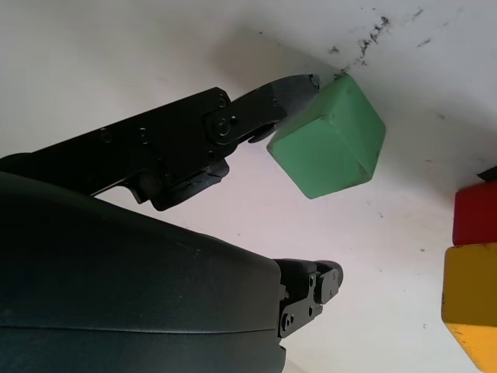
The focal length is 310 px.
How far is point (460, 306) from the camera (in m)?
0.14
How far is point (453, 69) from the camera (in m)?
0.16
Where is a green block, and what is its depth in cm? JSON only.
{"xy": [326, 143], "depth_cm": 16.6}
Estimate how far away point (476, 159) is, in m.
0.18
